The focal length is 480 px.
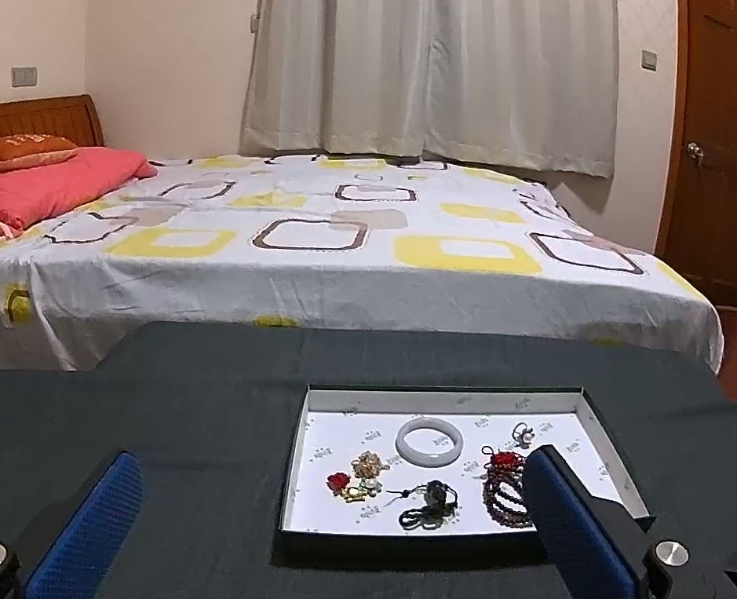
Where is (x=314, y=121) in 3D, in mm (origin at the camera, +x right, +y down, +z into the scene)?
(-227, -779, 2010)

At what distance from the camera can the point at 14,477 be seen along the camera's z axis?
377mm

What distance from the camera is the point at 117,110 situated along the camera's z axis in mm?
2037

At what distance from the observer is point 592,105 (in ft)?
6.208

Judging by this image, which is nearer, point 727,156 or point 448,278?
point 448,278

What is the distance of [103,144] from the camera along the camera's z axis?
209.2cm

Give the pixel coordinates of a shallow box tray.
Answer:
[300, 461]

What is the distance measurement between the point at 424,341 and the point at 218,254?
394 mm

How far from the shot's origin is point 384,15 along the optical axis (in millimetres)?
1800

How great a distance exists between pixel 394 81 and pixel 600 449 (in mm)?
1808

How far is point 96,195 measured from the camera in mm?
1355

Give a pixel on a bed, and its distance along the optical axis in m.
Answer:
(302, 253), 0.852 m

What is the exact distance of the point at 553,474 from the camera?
0.319ft

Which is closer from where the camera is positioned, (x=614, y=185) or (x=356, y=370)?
(x=356, y=370)

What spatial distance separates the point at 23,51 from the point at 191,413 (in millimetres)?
1982

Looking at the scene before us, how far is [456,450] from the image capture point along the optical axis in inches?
18.41

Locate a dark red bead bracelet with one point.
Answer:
[504, 502]

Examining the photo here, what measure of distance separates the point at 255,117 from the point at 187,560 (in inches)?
78.82

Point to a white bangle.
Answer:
[432,440]

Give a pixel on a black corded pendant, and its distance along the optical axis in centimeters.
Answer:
(432, 501), 40.3 centimeters

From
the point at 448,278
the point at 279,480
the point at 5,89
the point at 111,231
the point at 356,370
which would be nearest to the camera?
the point at 279,480

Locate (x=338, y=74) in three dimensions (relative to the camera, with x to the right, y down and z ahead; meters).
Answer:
(-0.113, -0.949, 1.886)
